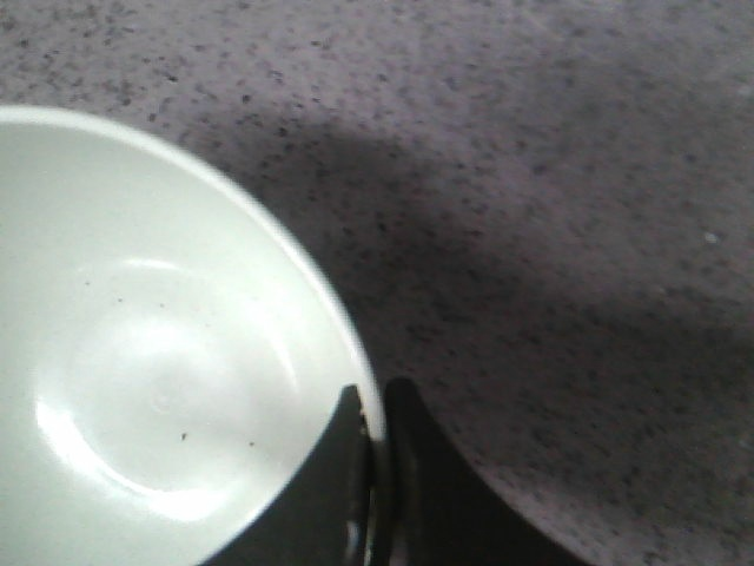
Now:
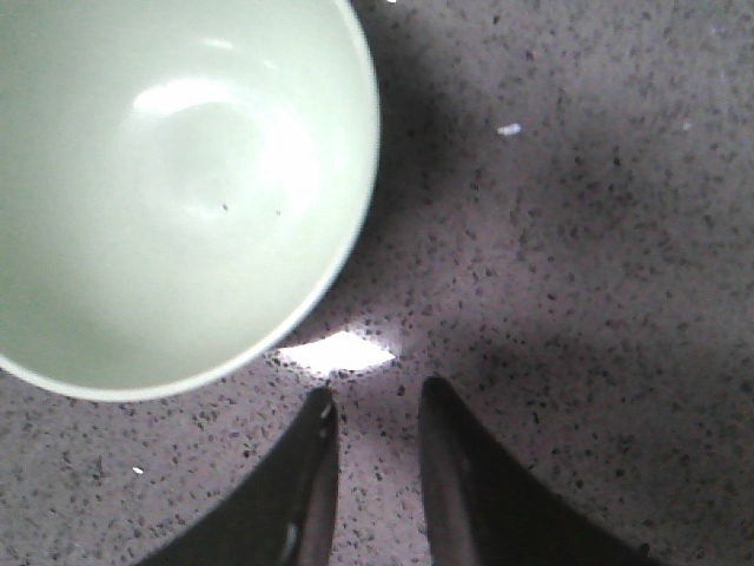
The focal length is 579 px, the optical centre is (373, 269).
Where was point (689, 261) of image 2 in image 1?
[461, 317]
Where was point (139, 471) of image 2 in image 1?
out of view
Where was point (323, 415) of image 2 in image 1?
on the gripper
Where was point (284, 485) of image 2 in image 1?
on the gripper
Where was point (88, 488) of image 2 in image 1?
out of view
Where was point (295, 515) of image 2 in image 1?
on the gripper
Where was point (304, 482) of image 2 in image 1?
on the gripper
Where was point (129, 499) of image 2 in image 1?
out of view
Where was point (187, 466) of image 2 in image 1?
out of view
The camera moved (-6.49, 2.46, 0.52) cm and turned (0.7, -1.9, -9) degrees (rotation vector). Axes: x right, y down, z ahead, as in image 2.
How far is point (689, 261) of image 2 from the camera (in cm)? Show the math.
Match in image 1: (461, 317)
Lens distortion: small
With the camera's turn undone = (461, 317) rotated by (-0.7, 1.9, 9) degrees = (472, 339)
Parallax in x = 472 − 689 = -217 px
Pixels from centre = 472 − 373 = 99 px
Depth = (focal length × move right − pixels from centre × move ahead) ÷ parallax = (579 × (-6.49) − 99 × 0.52) ÷ (-217) = (-3757.71 − 51.48) ÷ (-217) = -3809.19 ÷ (-217) = 17.6 cm
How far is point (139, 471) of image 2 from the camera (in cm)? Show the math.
Match in image 1: out of view, so can't triangulate
Estimated depth ≈ 20.3 cm
